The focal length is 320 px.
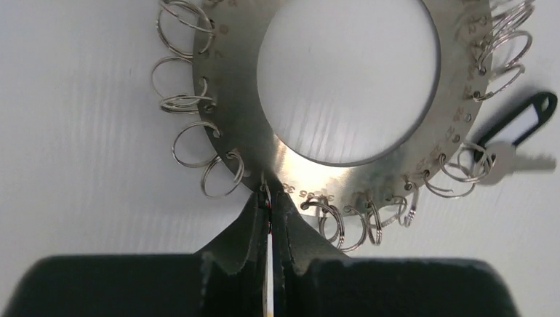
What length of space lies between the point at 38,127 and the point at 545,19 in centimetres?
24.2

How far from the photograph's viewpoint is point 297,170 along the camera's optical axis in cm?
15.3

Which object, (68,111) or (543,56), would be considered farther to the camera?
(543,56)

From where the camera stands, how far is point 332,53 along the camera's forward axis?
14.4cm

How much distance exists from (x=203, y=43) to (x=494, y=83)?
14.5 centimetres

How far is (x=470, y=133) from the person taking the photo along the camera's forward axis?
165mm

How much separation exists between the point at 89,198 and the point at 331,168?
0.379 ft

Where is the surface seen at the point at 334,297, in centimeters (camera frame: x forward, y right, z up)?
(3.1, 0.5, -1.4)

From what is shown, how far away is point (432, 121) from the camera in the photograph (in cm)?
15.7

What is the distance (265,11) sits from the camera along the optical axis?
0.14 metres

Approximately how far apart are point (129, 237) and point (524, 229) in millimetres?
224

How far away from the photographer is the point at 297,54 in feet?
0.47

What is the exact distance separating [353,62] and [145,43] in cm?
9.2

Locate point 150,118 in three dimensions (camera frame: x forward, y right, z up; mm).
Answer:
(140, -58, 18)

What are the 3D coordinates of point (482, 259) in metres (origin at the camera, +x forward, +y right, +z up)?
(0.190, 0.123, -0.061)

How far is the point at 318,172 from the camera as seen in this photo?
0.509ft

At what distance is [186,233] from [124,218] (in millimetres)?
30

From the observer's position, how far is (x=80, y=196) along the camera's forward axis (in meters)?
0.14

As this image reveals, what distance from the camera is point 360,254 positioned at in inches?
6.87
